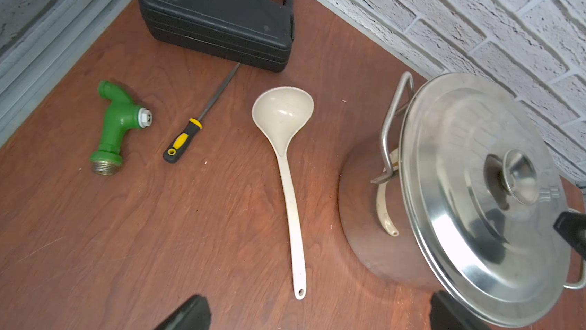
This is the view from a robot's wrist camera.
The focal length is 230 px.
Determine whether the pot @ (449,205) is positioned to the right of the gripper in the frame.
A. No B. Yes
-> B. Yes
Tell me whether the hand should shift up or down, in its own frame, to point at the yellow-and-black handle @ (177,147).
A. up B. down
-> B. down
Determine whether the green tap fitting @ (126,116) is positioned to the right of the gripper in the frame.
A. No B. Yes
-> A. No
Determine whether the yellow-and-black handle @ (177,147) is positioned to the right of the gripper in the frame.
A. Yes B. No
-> B. No
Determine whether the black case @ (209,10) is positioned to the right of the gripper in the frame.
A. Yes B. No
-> B. No
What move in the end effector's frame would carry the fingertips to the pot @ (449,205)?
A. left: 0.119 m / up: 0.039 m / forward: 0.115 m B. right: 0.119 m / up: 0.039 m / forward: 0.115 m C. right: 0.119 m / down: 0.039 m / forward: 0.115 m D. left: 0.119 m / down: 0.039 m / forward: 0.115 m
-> C. right: 0.119 m / down: 0.039 m / forward: 0.115 m
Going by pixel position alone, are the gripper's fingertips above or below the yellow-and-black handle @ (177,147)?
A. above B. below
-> B. below
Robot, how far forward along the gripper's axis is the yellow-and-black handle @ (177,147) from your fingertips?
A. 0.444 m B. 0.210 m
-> B. 0.210 m
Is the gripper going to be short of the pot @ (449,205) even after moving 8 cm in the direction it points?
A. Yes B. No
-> A. Yes
